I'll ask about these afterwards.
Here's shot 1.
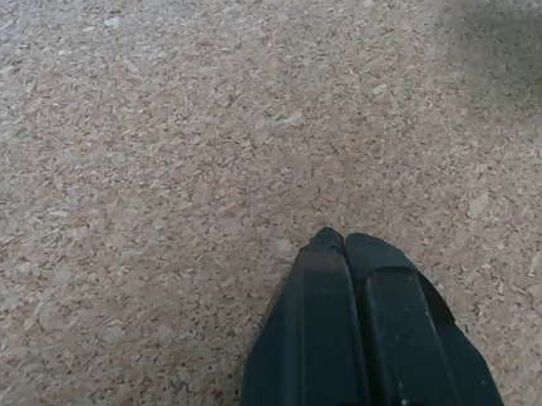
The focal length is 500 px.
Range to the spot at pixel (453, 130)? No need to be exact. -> 5 in.
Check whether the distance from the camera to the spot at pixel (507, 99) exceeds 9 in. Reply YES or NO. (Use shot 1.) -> NO.
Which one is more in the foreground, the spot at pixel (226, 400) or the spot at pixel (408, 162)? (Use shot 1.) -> The spot at pixel (226, 400).
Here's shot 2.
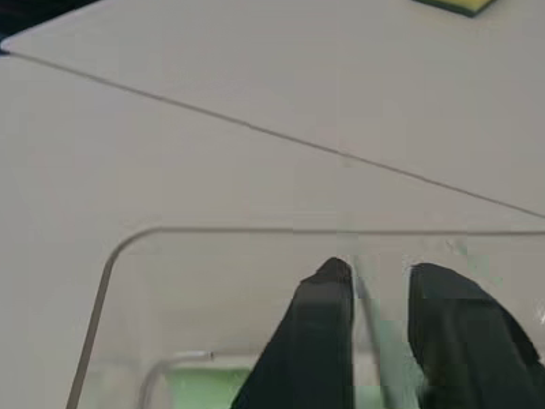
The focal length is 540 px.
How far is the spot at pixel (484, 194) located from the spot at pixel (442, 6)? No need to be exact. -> 11 in.
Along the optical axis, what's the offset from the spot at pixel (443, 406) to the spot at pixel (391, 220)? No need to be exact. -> 7 in.
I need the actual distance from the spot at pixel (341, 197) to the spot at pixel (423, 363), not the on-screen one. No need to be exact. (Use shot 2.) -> 7 in.
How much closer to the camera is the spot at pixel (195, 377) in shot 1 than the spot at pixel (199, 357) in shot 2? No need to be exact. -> 3 in.
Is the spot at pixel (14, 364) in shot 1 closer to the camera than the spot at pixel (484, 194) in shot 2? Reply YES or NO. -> YES.
